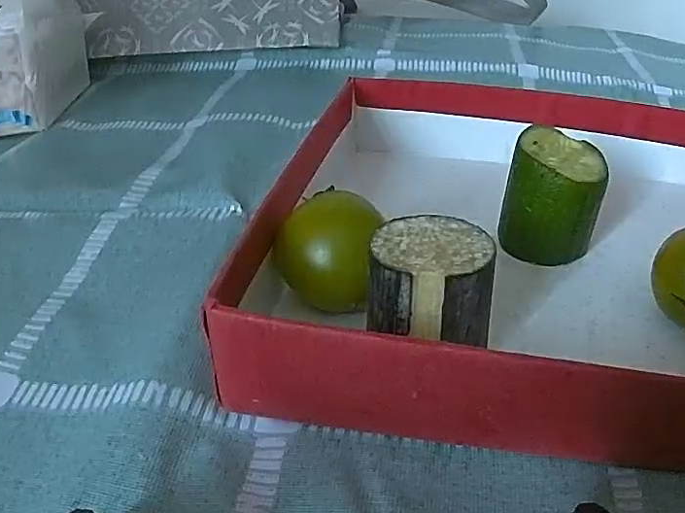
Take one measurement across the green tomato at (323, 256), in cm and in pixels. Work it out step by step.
Actual size ≈ 3.5 cm
Endpoints: (312, 306), (339, 191)
Apparent size = sqrt((339 - 312)^2 + (306 - 191)^2) = 118 px
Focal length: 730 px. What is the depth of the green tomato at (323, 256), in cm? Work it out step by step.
Depth = focal length * actual size / apparent size = 730 * 3.5 / 118 = 21.7 cm
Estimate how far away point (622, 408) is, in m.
0.161
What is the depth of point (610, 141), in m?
0.303
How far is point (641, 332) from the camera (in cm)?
21.6
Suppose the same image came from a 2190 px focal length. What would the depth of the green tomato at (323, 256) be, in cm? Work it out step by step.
Depth = focal length * actual size / apparent size = 2190 * 3.5 / 118 = 65.0 cm
